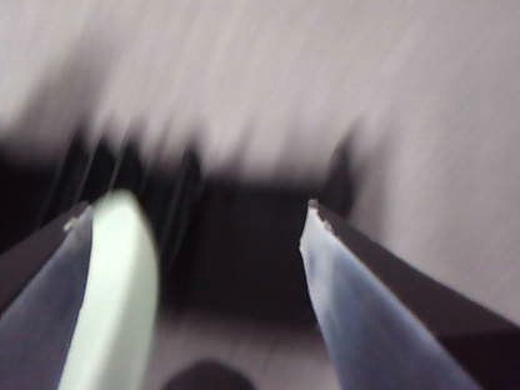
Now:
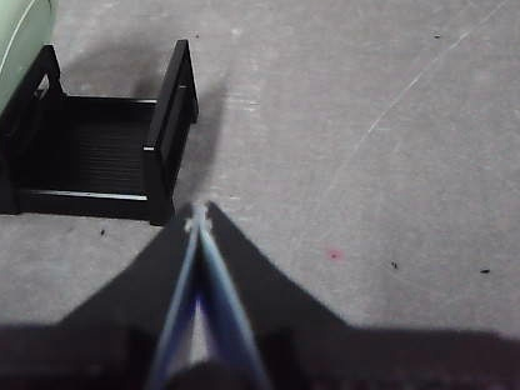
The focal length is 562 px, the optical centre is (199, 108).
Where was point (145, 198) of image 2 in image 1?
hidden
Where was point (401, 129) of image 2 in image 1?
out of view
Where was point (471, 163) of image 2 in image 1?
out of view
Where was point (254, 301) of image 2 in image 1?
on the gripper
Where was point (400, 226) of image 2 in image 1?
out of view
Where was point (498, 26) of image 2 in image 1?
out of view
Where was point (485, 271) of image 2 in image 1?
out of view
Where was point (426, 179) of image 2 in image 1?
out of view
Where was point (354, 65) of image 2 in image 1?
out of view
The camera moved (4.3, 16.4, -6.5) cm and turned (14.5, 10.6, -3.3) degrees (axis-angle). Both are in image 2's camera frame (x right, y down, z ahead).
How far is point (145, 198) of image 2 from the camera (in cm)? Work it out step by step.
In image 1: hidden, so can't triangulate
Depth by eye ≈ 39.2 cm
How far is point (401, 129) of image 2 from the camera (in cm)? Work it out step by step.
In image 1: out of view, so can't triangulate
Depth by eye ≈ 44.1 cm
